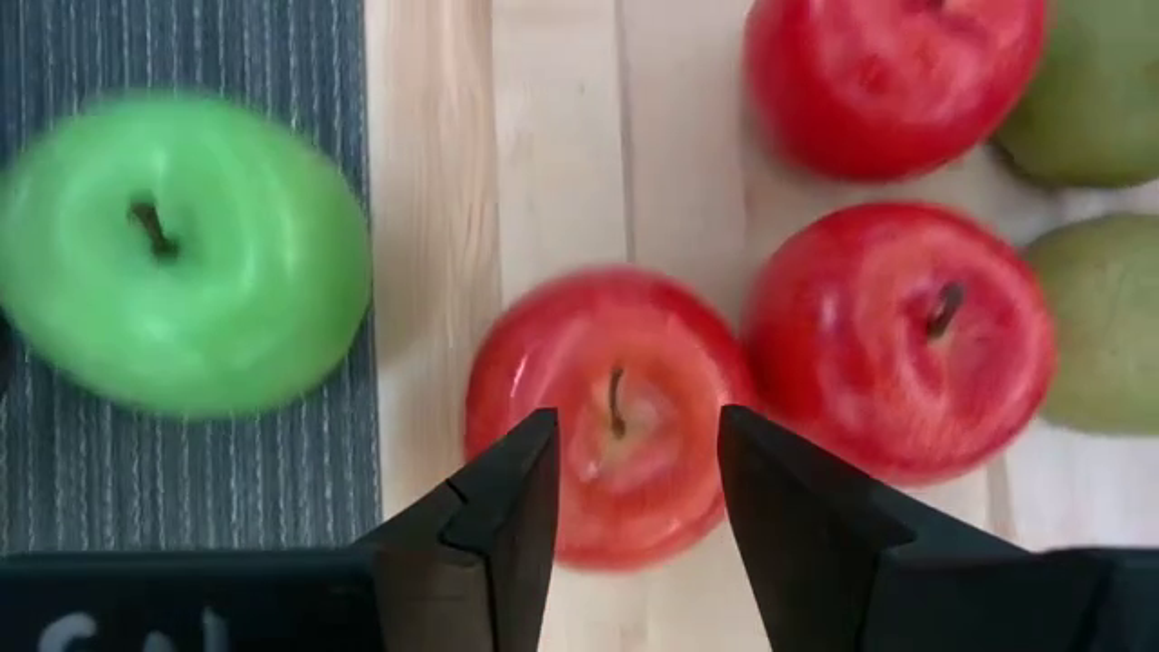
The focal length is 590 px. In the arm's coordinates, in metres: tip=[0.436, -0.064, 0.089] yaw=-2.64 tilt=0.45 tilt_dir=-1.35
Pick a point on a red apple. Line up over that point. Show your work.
Red apple: pixel (607, 417)
Going straight down, the gripper lands at: (615, 425)
Offset right in the image ≈ -0.002 m
Offset up in the image ≈ 0.001 m
Image right, in the arm's axes = (cos(yaw), sin(yaw)) = (cos(-2.64), sin(-2.64)) = (-0.877, -0.481)
Image up, in the arm's axes = (-sin(yaw), cos(yaw)) = (0.481, -0.877)
Move = offset right · image right + offset up · image up = -0.002 · (-0.877, -0.481) + 0.001 · (0.481, -0.877) = (0.002, 0.000) m
Target = tip + move = (0.436, -0.064) + (0.002, 0.000) = (0.438, -0.064) m
Length of the move = √(0.002² + 0.000²) = 0.002 m
Already lined up (within 0.02 m)? 0.002 < 0.02, so yes
